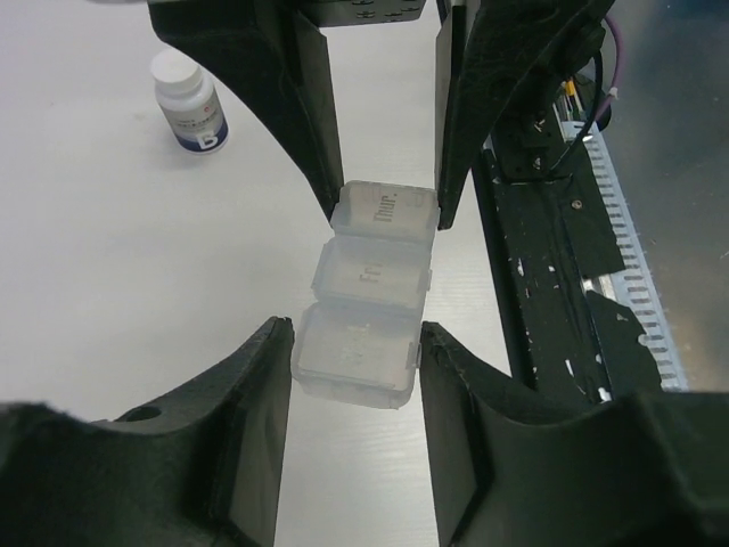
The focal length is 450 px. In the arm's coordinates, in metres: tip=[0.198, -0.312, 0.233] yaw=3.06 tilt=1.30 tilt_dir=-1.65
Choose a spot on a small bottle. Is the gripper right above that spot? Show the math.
Small bottle: pixel (186, 94)
Spot straight below the gripper: (355, 331)
Error right in the image ≈ -0.143 m
Error up in the image ≈ 0.245 m
Image right, in the arm's axes = (cos(yaw), sin(yaw)) = (cos(3.06), sin(3.06)) = (-0.997, 0.082)
Image up, in the arm's axes = (-sin(yaw), cos(yaw)) = (-0.082, -0.997)
Move = error right × image right + error up × image up = -0.143 × (-0.997, 0.082) + 0.245 × (-0.082, -0.997) = (0.122, -0.256) m
Goal = tip + move = (0.198, -0.312) + (0.122, -0.256) = (0.320, -0.568) m
Length of the move = √(0.122² + (-0.256)²) = 0.284 m
Lined up (within 0.02 m)? 0.284 ≥ 0.02, so no
